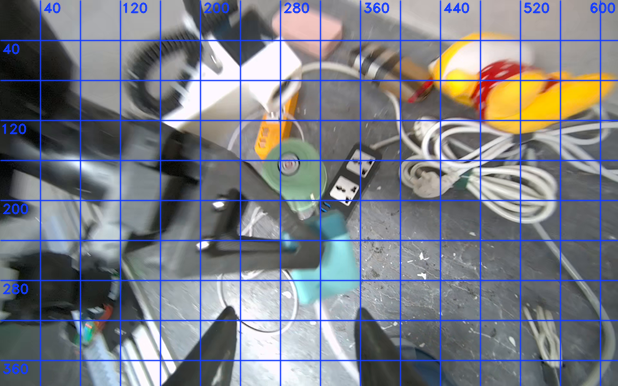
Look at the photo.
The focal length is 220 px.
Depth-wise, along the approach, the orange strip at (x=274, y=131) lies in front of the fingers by 34.2cm.
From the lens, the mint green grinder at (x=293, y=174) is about 27.1cm away.
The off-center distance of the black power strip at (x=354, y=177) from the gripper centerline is 8.6cm right.
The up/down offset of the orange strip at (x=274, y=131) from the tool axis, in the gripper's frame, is 0.6cm up.
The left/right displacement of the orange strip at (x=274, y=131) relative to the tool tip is 4.7cm left.
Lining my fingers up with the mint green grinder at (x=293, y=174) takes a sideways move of 0.8cm left.
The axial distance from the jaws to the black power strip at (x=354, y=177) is 25.1cm.
